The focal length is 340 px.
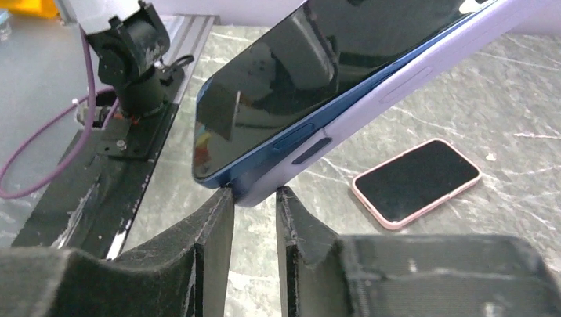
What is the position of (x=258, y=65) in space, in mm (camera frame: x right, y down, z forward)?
(-10, -42, 151)

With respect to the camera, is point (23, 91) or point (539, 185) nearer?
point (539, 185)

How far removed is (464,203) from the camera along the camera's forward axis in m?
0.401

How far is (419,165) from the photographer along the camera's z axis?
42.2 centimetres

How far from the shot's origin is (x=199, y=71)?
569 millimetres

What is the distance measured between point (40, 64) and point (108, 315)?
69.7 centimetres

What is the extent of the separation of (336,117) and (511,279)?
0.088 metres

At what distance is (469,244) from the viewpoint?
0.036m

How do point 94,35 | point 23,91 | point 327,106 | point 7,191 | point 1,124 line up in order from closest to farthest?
point 327,106, point 94,35, point 7,191, point 1,124, point 23,91

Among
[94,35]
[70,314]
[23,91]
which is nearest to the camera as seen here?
[70,314]

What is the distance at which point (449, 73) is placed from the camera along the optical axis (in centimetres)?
57.0

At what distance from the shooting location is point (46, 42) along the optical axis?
2.055ft

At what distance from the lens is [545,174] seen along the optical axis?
0.431 meters

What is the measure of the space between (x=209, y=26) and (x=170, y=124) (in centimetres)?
28.4

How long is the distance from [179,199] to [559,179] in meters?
0.464

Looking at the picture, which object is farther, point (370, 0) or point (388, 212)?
point (388, 212)

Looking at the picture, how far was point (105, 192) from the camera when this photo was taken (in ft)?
1.325

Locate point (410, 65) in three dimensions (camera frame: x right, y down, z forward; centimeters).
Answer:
(3.9, -2.8, 10.3)

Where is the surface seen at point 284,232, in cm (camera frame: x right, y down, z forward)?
(0.1, 2.0, 9.4)

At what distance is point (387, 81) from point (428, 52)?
0.014 metres

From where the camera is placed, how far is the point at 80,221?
0.375m

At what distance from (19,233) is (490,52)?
29.96 inches

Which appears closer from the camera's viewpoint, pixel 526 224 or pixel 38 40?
pixel 526 224
